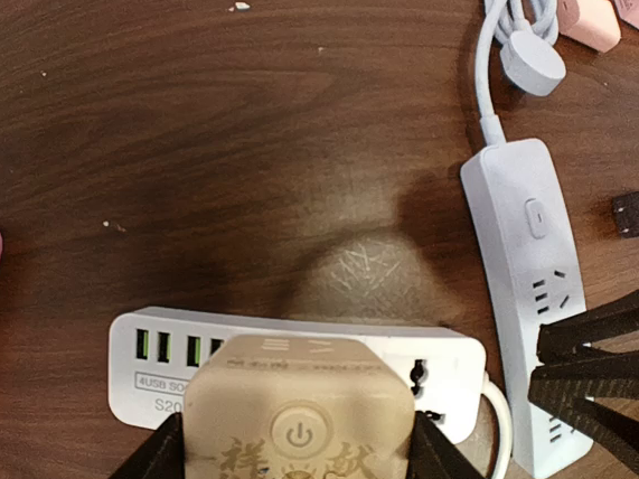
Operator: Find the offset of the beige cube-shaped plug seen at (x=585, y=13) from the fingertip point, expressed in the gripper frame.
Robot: Go 0.193 metres right, 0.154 metres up and 0.151 metres forward.
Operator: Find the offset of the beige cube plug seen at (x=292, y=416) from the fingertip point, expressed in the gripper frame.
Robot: Go 0.001 metres left, 0.018 metres up and 0.008 metres back.
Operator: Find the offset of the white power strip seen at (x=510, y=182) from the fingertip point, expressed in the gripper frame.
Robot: Go 0.099 metres right, 0.047 metres up and 0.086 metres forward.
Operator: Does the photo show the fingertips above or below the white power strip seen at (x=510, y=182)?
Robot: In the photo, the fingertips are below the white power strip seen at (x=510, y=182).
